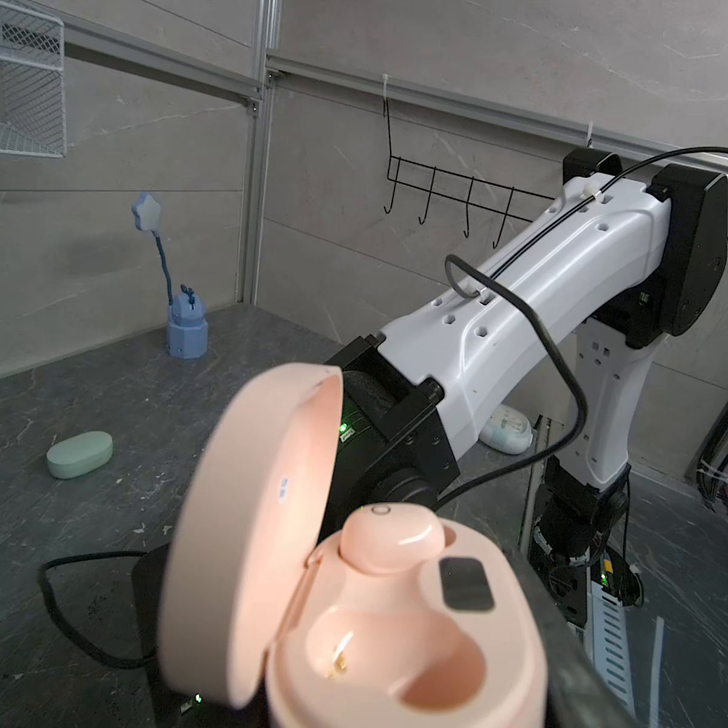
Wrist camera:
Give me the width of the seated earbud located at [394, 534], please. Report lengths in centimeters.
1.4
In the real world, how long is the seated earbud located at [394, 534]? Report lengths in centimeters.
2.1
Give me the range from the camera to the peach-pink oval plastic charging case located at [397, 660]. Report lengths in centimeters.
6.1
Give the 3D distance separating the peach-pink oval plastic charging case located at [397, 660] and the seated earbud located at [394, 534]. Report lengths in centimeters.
2.2
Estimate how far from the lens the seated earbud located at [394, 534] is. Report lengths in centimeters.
8.1
